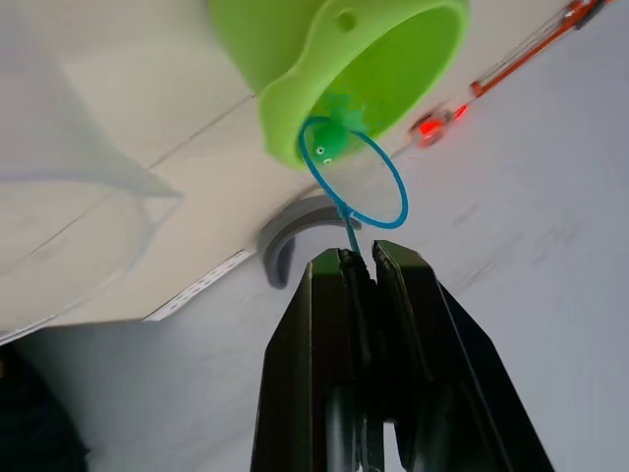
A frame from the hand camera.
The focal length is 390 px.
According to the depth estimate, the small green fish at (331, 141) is 7.1 inches from the camera.
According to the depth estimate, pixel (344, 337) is 2.4 inches from the camera.
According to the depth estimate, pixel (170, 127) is 9.2 inches from the camera.
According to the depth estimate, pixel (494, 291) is 21.2 inches from the camera.
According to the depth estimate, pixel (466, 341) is 2.5 inches from the camera.
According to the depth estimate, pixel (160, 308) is 24.5 inches from the camera.
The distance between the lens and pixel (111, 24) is 6.2 inches.
